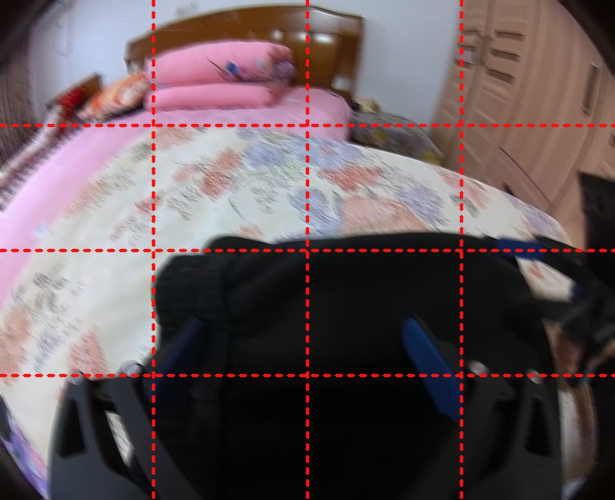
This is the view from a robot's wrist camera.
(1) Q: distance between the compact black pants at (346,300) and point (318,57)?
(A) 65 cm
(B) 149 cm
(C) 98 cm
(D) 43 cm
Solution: B
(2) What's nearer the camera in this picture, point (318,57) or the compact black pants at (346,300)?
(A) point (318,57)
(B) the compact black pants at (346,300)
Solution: B
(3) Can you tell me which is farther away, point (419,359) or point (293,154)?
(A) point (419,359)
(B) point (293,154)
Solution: B
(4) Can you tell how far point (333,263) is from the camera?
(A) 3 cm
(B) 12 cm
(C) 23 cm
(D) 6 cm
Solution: B
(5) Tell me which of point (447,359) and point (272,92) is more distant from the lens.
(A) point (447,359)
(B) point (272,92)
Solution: B
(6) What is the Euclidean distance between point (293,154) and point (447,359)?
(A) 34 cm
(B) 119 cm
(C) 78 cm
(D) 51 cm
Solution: A
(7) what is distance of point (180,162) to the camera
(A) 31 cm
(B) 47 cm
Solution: A
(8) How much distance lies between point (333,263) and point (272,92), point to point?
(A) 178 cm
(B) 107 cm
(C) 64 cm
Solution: B
